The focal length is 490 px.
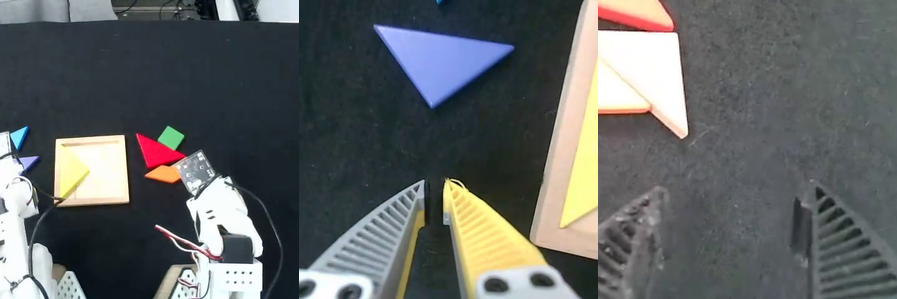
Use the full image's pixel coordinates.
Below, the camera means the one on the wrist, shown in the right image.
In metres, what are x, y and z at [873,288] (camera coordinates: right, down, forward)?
(0.024, 0.027, 0.098)

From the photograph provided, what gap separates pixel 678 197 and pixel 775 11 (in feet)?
0.255

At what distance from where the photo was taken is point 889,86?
7.83 inches

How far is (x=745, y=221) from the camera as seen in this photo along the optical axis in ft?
0.537

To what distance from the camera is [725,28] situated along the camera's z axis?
0.560 feet

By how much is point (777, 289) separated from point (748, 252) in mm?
16

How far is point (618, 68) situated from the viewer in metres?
0.147

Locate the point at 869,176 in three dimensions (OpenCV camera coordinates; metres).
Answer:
(0.045, 0.010, 0.188)

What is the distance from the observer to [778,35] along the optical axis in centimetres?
18.0

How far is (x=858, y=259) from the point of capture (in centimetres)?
10.5

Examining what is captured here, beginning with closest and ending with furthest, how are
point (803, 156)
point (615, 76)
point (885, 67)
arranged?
point (615, 76), point (803, 156), point (885, 67)

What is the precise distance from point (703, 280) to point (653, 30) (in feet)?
0.267

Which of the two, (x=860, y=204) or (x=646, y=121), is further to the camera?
(x=860, y=204)

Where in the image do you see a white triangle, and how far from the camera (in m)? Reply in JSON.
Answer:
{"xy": [643, 71], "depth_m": 0.150}

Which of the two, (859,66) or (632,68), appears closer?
(632,68)

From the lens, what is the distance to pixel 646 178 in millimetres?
151

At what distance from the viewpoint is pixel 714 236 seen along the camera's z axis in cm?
15.8

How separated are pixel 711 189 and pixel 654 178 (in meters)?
0.019
